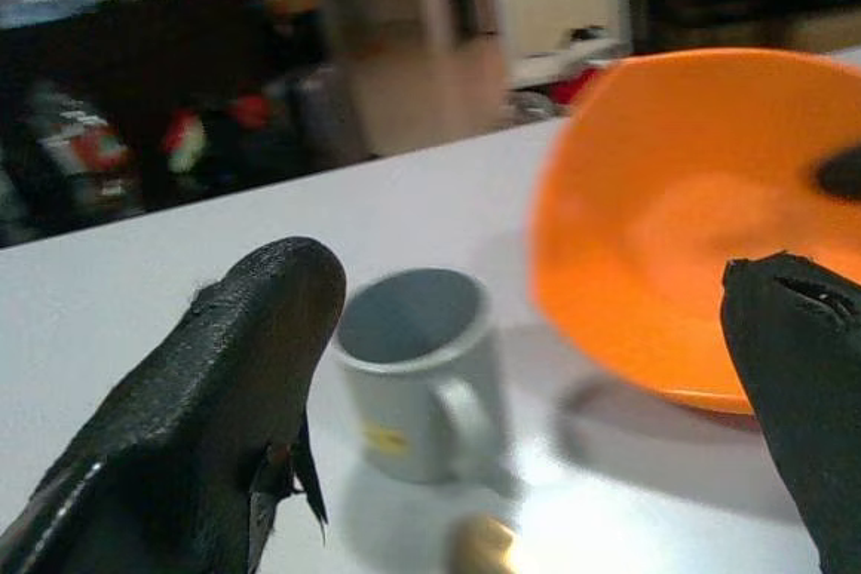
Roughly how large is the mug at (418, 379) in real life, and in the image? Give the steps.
Real size ~ 10.3 cm
Edge pixels: (407, 271), (430, 481)
Size in the image = sqrt((430 - 407)**2 + (481 - 271)**2) = 211 px
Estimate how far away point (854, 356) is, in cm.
6.9
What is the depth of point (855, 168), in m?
0.28
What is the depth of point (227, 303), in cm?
7.4
